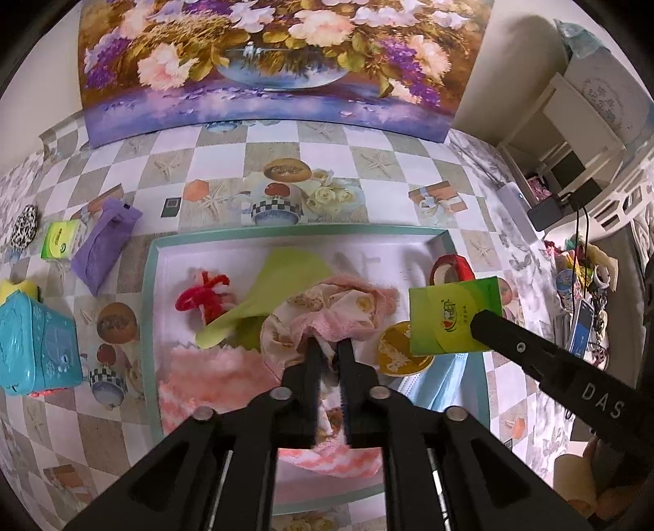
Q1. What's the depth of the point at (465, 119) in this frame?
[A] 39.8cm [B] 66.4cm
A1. A

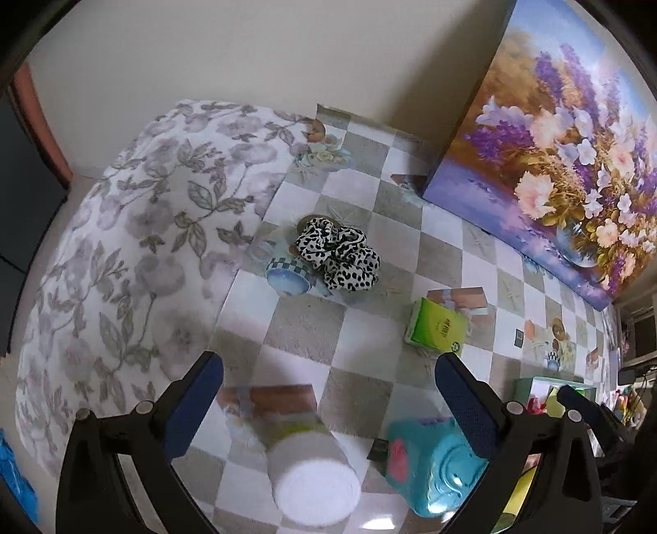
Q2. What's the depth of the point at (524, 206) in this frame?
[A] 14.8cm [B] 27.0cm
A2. B

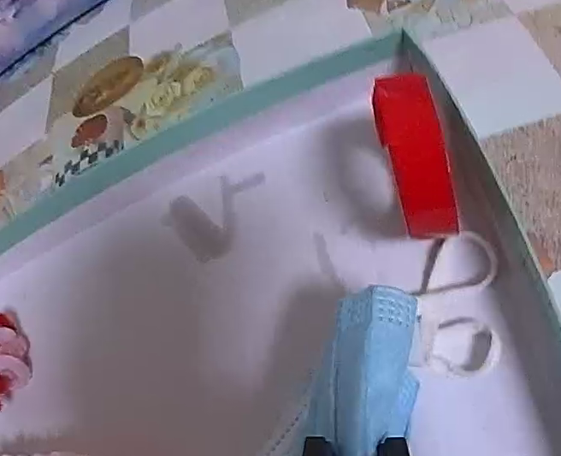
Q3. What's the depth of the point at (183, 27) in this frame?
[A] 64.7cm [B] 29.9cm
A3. B

